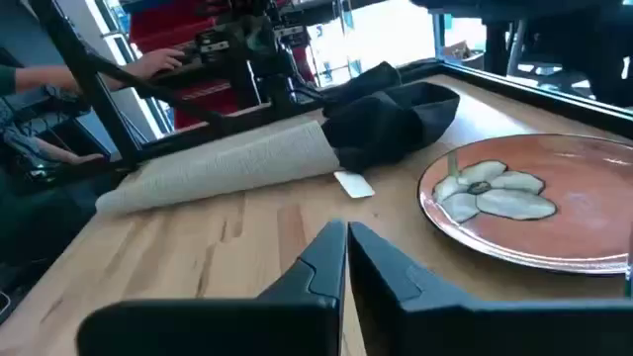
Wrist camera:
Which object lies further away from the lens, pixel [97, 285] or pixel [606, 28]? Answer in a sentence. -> Pixel [606, 28] is deeper.
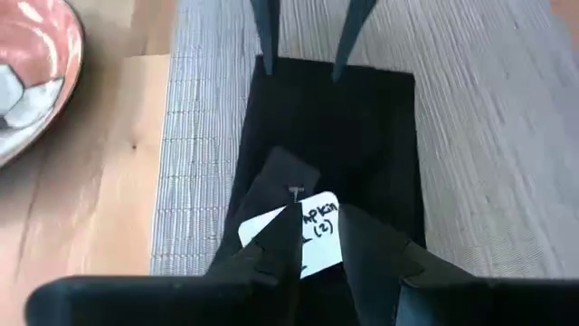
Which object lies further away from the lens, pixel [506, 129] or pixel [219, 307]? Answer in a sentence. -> Pixel [506, 129] is deeper.
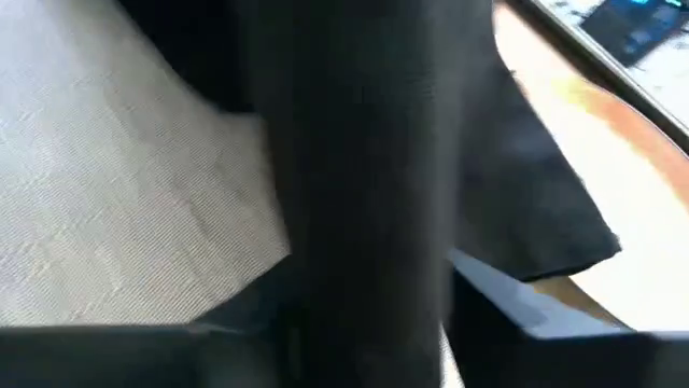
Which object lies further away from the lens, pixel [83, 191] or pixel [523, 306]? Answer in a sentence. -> Pixel [83, 191] is deeper.
